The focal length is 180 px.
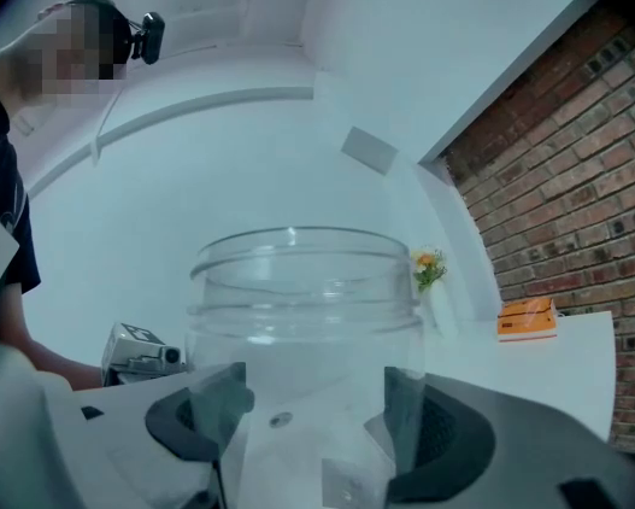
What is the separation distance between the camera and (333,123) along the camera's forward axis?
79.5 centimetres

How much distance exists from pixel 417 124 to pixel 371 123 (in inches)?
8.87

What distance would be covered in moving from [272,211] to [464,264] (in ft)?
2.331

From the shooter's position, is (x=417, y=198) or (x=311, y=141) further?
(x=311, y=141)

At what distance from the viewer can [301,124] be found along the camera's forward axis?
802 millimetres

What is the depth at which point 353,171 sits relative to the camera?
2.481ft

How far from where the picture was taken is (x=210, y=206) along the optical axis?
0.588m

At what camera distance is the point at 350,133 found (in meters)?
0.675

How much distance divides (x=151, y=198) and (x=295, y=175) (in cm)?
57.3

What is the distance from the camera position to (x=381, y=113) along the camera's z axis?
0.721 meters

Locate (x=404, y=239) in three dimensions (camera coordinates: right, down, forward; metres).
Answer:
(0.351, -0.065, 0.701)

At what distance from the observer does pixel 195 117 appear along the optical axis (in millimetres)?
707

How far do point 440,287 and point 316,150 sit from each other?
0.730 meters

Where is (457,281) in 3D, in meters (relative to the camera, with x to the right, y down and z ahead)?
(0.476, 0.084, 0.527)

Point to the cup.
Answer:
(301,373)

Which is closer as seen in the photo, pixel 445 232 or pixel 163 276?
pixel 163 276

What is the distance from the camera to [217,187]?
614 mm

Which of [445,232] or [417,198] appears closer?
[445,232]
